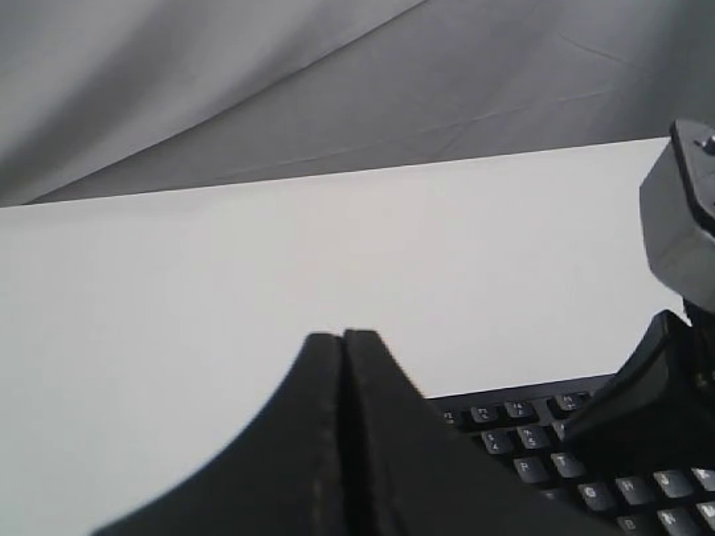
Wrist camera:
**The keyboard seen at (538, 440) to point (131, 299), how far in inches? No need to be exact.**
~12 in

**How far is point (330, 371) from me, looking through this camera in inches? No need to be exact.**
~4 in

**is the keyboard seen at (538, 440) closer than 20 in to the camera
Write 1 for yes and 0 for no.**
1

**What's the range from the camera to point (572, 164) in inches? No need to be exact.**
~25 in

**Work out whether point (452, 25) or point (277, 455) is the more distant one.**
point (452, 25)

